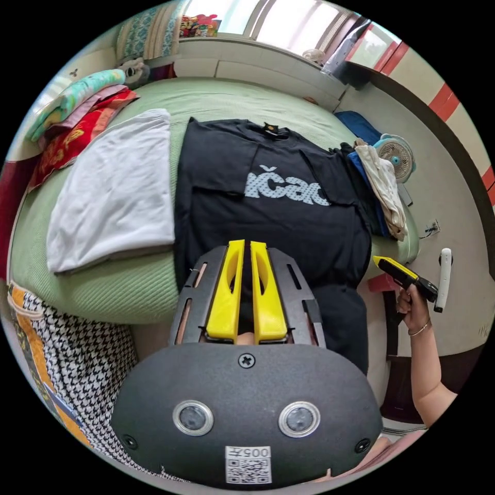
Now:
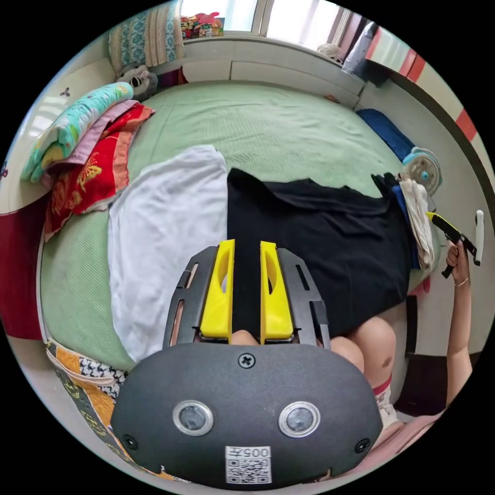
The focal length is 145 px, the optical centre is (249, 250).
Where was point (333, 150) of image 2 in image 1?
[289, 126]
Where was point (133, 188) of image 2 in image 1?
[97, 138]
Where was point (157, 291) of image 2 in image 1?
[83, 205]
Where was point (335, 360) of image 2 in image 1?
on the gripper
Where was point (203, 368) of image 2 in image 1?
on the gripper
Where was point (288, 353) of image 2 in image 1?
on the gripper
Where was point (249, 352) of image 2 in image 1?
on the gripper
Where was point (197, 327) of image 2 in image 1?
on the gripper
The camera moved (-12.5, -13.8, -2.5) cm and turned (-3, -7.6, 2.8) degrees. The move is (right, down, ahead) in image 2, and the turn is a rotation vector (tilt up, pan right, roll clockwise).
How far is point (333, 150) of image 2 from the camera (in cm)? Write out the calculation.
Same point in image 1: (289, 126)
Lens distortion: too large to triangulate
Depth ~ 39.6 cm
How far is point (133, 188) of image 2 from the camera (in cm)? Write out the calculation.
Same point in image 1: (97, 138)
Lens distortion: too large to triangulate
Depth ~ 21.3 cm
